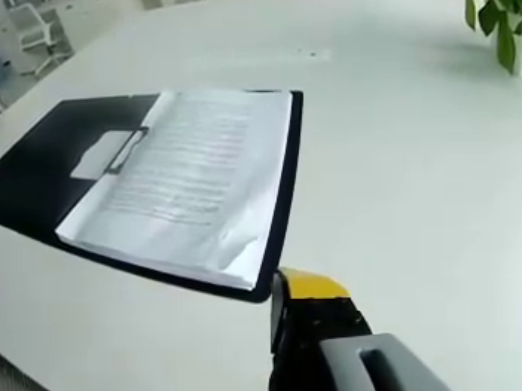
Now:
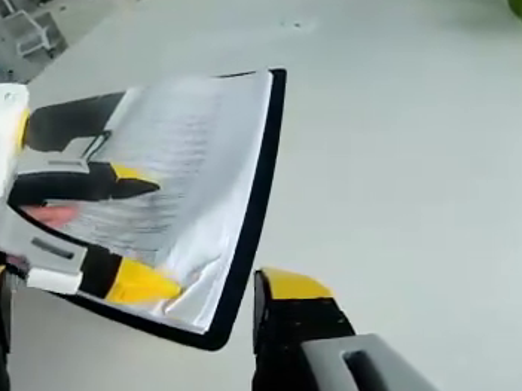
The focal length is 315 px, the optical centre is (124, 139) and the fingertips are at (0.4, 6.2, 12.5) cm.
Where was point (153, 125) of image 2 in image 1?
[191, 126]
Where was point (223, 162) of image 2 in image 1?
[257, 162]
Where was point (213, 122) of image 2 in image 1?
[245, 128]
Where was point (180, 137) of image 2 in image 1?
[217, 138]
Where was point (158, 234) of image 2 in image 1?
[207, 212]
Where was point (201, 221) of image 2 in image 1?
[243, 207]
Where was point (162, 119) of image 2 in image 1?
[199, 122]
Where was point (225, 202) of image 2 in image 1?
[261, 193]
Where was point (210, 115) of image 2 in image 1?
[242, 122]
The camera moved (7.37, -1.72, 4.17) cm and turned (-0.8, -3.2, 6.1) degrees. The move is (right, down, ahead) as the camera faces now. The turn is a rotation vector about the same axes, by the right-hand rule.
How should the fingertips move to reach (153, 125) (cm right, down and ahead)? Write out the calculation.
Same point in image 1: (191, 126)
Lens distortion: small
Corrected for the turn = (191, 126) rotated by (0.8, 3.2, -6.1) degrees = (208, 113)
Disparity in x = 208 - 153 = 55 px
Pixels from centre = 208 - 124 = 84 px
Depth = (focal length × move right - pixels from centre × move ahead) / disparity = (315 × 7.37 - 84 × 4.17) / 55 = (2321.55 - 350.28) / 55 = 1971.27 / 55 = 35.8 cm
Right of the camera = (x - centre x) × depth / focal length = (153 - 124) × 35.8 / 315 = 3.3 cm
Down from the camera = (y - centre y) × depth / focal length = (125 - 139) × 35.8 / 315 = -1.6 cm
From the fingertips = (right, down, depth) - fingertips = (3.3, -1.6, 35.8) - (0.4, 6.2, 12.5) = (2.9, -7.8, 23.3) cm
Would closing now pinch that exact spot? no
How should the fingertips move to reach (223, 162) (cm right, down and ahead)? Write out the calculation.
Same point in image 1: (257, 162)
Lens distortion: too large to triangulate
Depth ≈ 26.9 cm
Right of the camera ≈ 8.8 cm
Down from the camera ≈ 2.1 cm
From the fingertips = (right, down, depth) - fingertips = (8.8, 2.1, 26.9) - (0.4, 6.2, 12.5) = (8.4, -4.1, 14.4) cm
Would closing now pinch that exact spot? no
